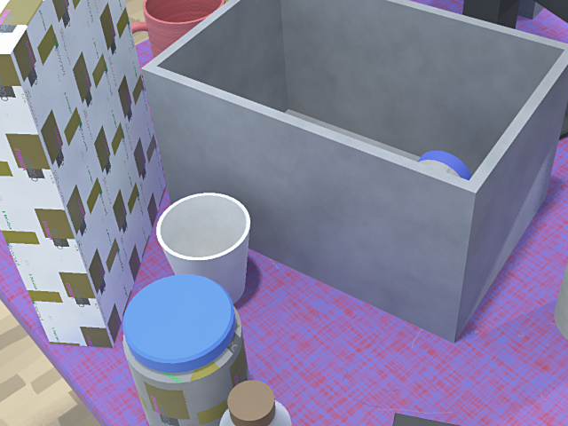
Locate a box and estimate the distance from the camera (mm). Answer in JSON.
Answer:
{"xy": [58, 149], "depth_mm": 558}

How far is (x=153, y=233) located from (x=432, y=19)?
325 mm

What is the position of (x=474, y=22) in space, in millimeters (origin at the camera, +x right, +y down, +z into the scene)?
(163, -163, 701)

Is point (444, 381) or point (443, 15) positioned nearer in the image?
point (444, 381)

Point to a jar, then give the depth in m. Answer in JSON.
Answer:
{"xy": [185, 350], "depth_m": 0.543}

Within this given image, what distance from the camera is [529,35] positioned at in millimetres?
682

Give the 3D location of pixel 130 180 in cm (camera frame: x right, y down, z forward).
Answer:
(-13.4, -2.8, 71.4)

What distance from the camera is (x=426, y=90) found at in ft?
2.54

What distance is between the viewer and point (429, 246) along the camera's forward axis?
2.012ft

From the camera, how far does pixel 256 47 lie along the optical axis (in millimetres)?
804

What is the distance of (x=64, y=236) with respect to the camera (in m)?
0.59

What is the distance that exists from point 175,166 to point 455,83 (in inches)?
10.53

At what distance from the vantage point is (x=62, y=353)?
68.9cm

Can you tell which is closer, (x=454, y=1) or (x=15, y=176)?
(x=15, y=176)

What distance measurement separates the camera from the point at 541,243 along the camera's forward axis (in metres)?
0.74

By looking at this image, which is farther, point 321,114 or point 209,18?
point 321,114

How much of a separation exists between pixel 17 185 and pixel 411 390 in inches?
13.17

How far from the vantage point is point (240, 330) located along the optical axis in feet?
1.89

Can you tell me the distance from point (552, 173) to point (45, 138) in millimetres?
502

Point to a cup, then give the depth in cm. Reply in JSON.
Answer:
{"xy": [208, 236], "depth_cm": 72.7}
